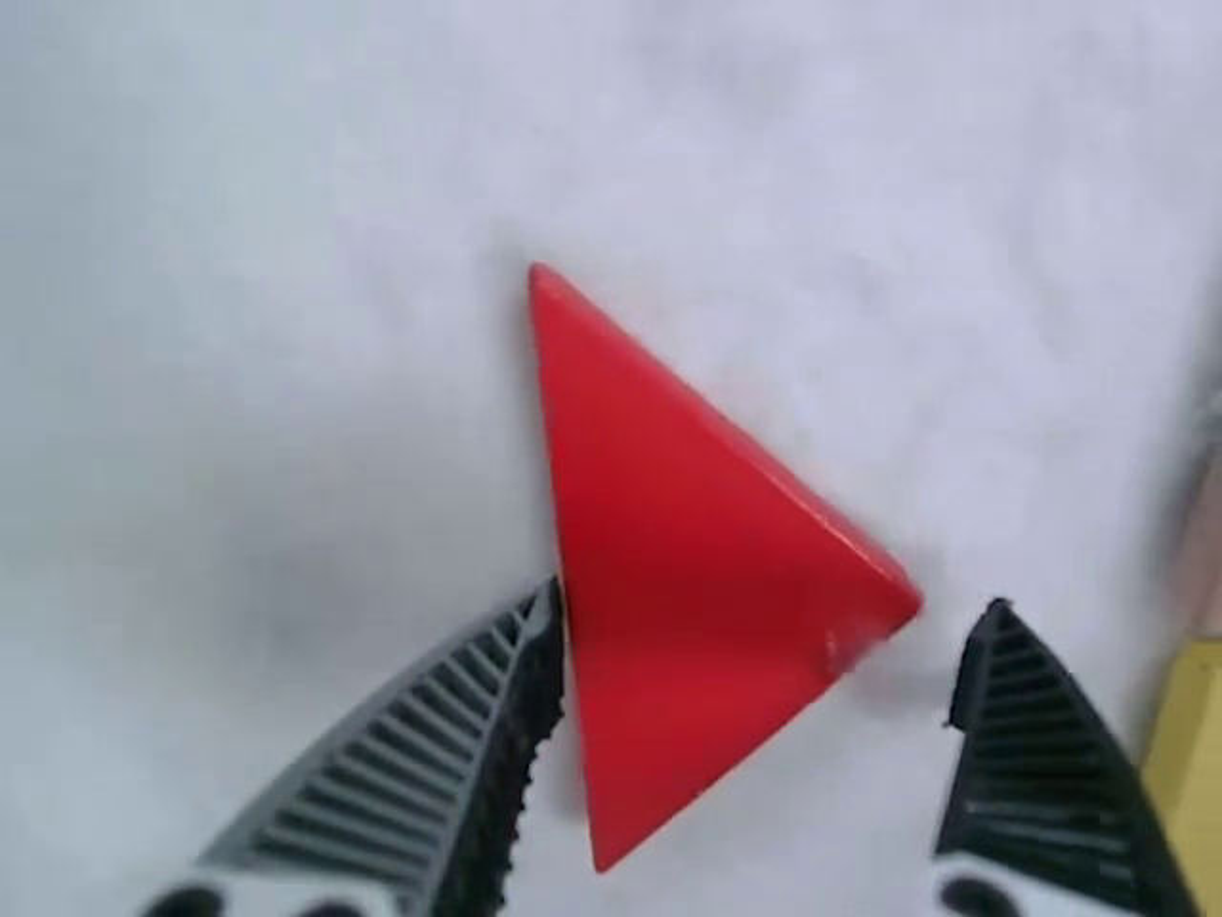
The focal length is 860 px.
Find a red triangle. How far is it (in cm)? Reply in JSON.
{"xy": [722, 593], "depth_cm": 11.8}
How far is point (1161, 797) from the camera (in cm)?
13.3
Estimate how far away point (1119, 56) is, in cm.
9.9
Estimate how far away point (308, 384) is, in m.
0.117
